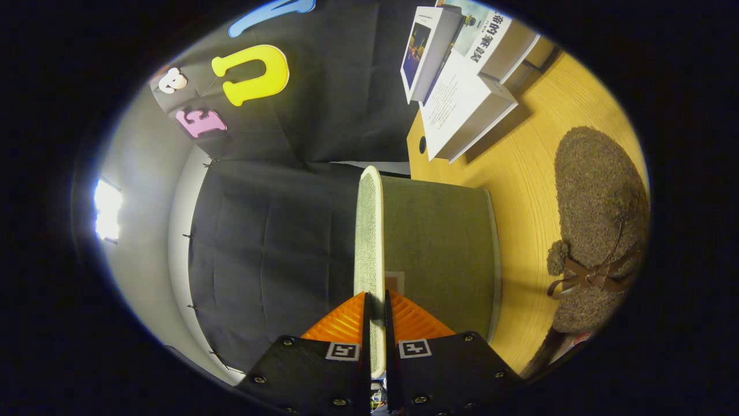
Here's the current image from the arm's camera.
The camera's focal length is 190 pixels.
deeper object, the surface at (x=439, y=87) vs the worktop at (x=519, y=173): surface at (x=439, y=87)
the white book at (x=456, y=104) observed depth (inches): 6.9
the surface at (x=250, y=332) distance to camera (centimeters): 69.9
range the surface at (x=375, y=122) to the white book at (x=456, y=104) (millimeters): 554
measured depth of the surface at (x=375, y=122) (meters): 0.653
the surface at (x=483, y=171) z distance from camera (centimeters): 24.9
